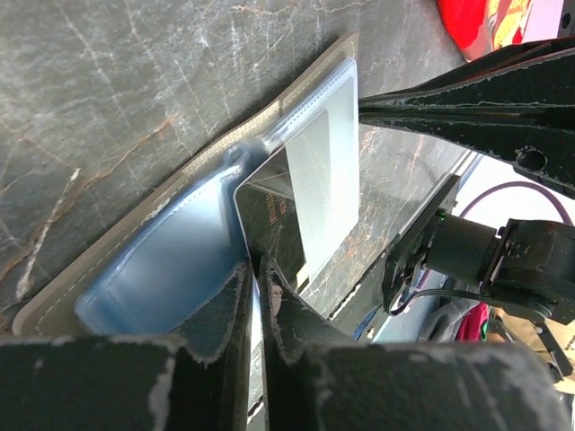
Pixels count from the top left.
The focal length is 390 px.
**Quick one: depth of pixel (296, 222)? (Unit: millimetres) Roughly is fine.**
163 mm

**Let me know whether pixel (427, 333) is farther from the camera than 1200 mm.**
no

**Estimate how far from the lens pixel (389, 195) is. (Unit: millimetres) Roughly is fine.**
297 mm

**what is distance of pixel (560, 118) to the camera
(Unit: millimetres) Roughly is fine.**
136 mm

